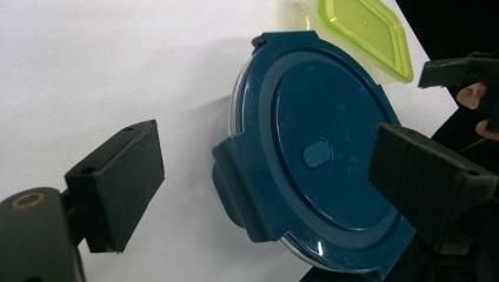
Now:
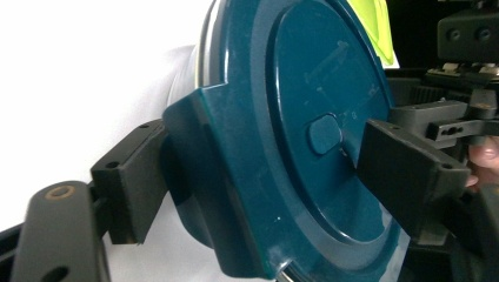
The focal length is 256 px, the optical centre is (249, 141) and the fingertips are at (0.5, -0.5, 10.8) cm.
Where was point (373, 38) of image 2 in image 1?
[388, 63]
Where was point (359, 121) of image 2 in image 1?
[351, 141]
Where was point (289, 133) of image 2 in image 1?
[287, 156]
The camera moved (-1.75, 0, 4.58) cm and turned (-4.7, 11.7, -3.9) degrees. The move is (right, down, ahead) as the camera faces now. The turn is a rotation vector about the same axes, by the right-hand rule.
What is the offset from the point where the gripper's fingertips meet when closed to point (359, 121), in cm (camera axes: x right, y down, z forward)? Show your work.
Same point in image 1: (351, 141)
Lens distortion: small
Without the rotation = (351, 141) rotated by (4.7, -11.7, 3.9) degrees = (295, 125)
Shift in x = 295 - 359 = -64 px
Pixels from centre = 295 - 249 = 46 px
Depth = (focal length * move right - pixels from centre * move ahead) / shift = (256 * (-1.75) - 46 * 4.58) / (-64) = (-448 - 210.68) / (-64) = -658.68 / (-64) = 10.3 cm
Right of the camera = (x - centre x) * depth / focal length = (359 - 249) * 10.3 / 256 = 4.4 cm
Down from the camera = (y - centre y) * depth / focal length = (121 - 141) * 10.3 / 256 = -0.8 cm
From the fingertips = (right, down, depth) - fingertips = (4.4, -0.8, 10.3) - (0.5, -0.5, 10.8) = (3.9, -0.3, -0.5) cm
Between the fingers? maybe
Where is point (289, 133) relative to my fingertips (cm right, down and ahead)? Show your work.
Same point in image 1: (287, 156)
Lens distortion: small
Without the rotation = (287, 156) rotated by (4.7, -11.7, 3.9) degrees = (234, 136)
Shift in x = 234 - 289 = -55 px
Pixels from centre = 234 - 249 = -15 px
Depth = (focal length * move right - pixels from centre * move ahead) / shift = (256 * (-1.75) - (-15) * 4.58) / (-55) = (-448 - (-68.7)) / (-55) = -379.3 / (-55) = 6.9 cm
Right of the camera = (x - centre x) * depth / focal length = (289 - 249) * 6.9 / 256 = 1.1 cm
Down from the camera = (y - centre y) * depth / focal length = (133 - 141) * 6.9 / 256 = -0.2 cm
From the fingertips = (right, down, depth) - fingertips = (1.1, -0.2, 6.9) - (0.5, -0.5, 10.8) = (0.6, 0.3, -3.9) cm
Between the fingers? maybe
